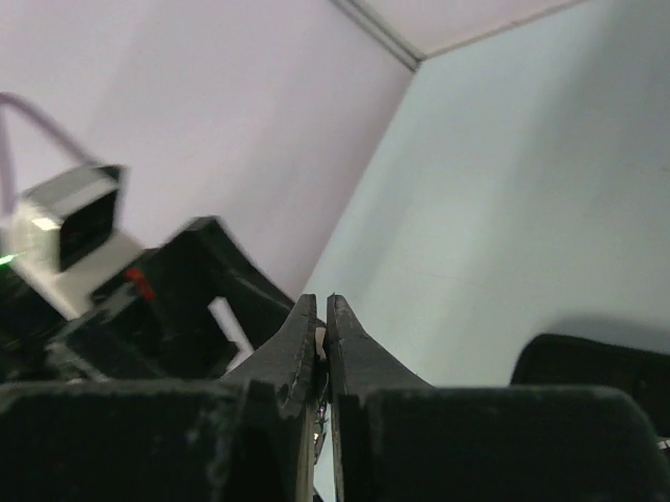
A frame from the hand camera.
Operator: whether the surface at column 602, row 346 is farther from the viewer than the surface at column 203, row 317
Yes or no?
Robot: yes
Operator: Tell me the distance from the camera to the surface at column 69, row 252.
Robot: Close to 22.4 centimetres.
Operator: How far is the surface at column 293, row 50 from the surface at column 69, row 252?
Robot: Looks like 70.6 centimetres.
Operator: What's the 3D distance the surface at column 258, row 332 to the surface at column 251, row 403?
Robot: Looks like 25.3 centimetres.
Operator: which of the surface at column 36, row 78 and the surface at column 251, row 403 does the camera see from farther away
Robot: The surface at column 36, row 78 is the more distant one.
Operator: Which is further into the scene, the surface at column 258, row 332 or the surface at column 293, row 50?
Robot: the surface at column 293, row 50
